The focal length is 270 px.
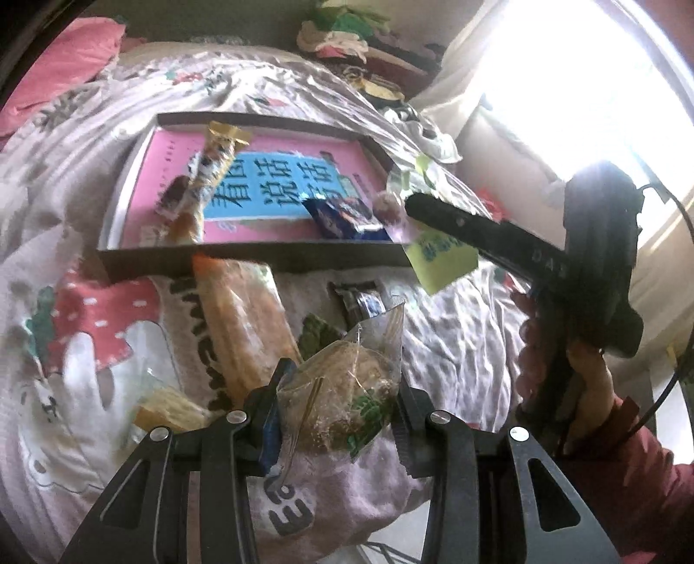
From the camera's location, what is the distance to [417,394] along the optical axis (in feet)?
0.296

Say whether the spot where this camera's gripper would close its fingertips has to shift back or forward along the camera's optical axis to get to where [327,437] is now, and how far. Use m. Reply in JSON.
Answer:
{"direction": "back", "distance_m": 0.052}

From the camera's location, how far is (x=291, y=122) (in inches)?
11.53

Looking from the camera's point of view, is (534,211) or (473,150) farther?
(473,150)

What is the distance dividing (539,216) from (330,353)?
1.593 m

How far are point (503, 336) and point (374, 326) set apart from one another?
25.2 centimetres

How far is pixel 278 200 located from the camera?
229 millimetres

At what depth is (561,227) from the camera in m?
1.051

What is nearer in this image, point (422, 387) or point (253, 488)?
point (253, 488)

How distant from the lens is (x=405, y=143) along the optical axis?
48.8 cm

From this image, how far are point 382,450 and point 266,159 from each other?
29.4cm

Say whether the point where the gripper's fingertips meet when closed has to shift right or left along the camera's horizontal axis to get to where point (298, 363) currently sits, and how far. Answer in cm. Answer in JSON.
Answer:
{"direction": "left", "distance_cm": 2.4}

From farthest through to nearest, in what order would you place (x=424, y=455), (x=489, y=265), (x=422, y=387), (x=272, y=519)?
(x=489, y=265) > (x=422, y=387) > (x=272, y=519) > (x=424, y=455)

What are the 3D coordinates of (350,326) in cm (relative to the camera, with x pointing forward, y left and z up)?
(19.3, -0.6, -2.0)

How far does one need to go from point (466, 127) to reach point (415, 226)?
186.0cm

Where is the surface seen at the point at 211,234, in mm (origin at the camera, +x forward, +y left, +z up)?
(183, 99, 48)

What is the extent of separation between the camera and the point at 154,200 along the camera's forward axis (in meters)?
0.175

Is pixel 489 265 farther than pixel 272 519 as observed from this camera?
Yes

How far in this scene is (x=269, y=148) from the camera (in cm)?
27.6

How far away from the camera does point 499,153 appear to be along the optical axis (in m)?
1.283

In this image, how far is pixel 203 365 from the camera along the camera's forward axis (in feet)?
0.447

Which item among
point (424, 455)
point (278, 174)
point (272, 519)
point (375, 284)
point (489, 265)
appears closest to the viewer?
point (424, 455)

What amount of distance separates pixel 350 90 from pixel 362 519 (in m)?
0.894

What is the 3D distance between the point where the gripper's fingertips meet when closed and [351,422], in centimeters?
5.1

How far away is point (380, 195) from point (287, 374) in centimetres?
20.3

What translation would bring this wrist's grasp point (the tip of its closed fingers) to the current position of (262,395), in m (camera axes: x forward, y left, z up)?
(-0.043, 0.028, 0.001)

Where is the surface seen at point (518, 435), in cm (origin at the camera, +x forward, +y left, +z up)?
(6.1, -5.4, -4.2)
